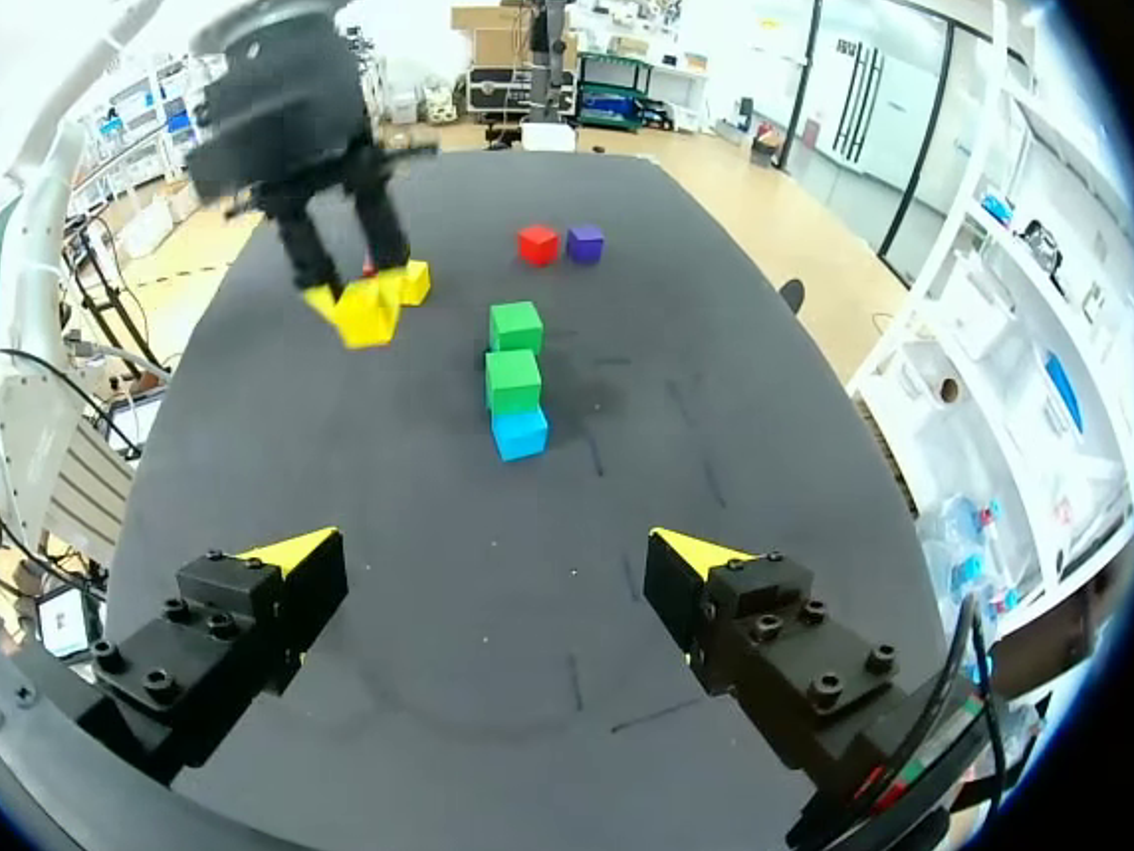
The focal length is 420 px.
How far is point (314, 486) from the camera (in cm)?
26.0
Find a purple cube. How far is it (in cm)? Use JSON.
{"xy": [583, 239], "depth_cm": 42.0}
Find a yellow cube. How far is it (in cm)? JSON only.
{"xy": [415, 288], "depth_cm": 37.0}
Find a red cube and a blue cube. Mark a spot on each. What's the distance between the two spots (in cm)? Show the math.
Red cube: at (540, 243), depth ~ 41.0 cm
Blue cube: at (522, 433), depth ~ 26.4 cm
Offset in the image plane ~ 17.8 cm
Depth offset = 41.0 - 26.4 = 14.6 cm
Straight-line distance = sqrt(offset in the image plane**2 + depth offset**2) = sqrt(17.8**2 + 14.6**2) = 23.0 cm
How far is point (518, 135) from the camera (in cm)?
276.0
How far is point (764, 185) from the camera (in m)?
2.822
